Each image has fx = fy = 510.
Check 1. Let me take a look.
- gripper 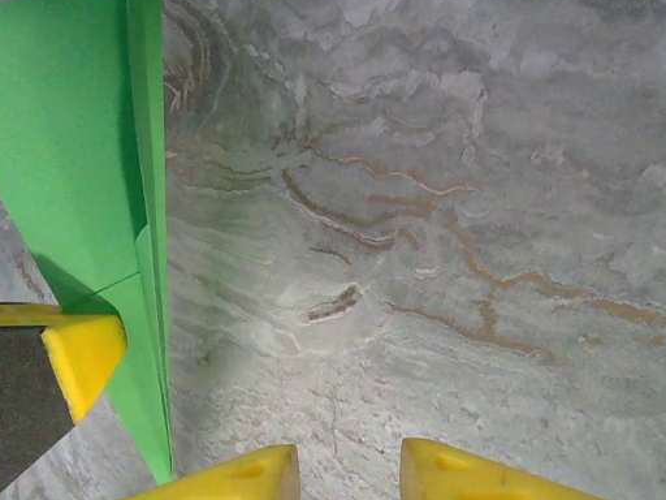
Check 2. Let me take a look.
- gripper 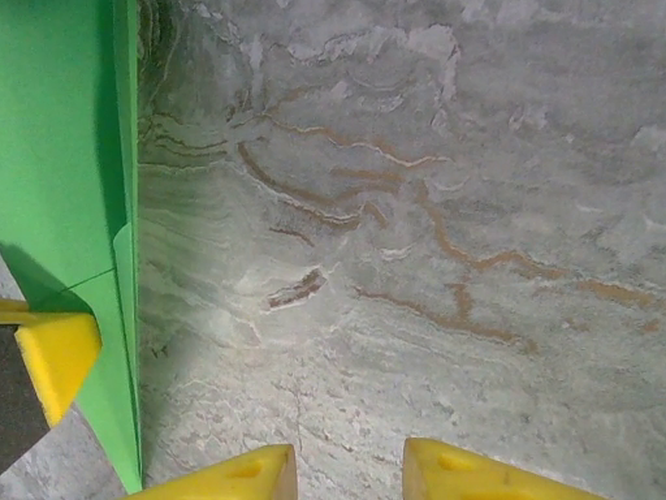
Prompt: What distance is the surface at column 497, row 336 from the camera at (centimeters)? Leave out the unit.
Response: 10.8

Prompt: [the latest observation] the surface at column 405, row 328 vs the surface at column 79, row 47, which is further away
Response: surface at column 79, row 47

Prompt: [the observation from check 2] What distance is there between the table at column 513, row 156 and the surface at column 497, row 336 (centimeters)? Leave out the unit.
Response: 3.8

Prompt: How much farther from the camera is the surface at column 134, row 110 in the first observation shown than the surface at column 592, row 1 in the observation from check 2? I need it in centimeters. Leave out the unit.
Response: 6.9

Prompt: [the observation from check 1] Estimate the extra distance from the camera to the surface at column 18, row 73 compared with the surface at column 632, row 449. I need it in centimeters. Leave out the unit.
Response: 5.4

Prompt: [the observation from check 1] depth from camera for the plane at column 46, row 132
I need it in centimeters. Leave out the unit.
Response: 16.4

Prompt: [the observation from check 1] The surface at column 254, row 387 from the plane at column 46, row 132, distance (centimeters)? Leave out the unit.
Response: 11.1

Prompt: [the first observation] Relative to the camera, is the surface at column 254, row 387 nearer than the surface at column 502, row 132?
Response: no

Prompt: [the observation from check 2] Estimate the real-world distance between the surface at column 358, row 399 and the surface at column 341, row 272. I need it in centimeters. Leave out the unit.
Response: 3.4

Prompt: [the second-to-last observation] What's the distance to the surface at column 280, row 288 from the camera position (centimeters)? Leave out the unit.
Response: 17.9

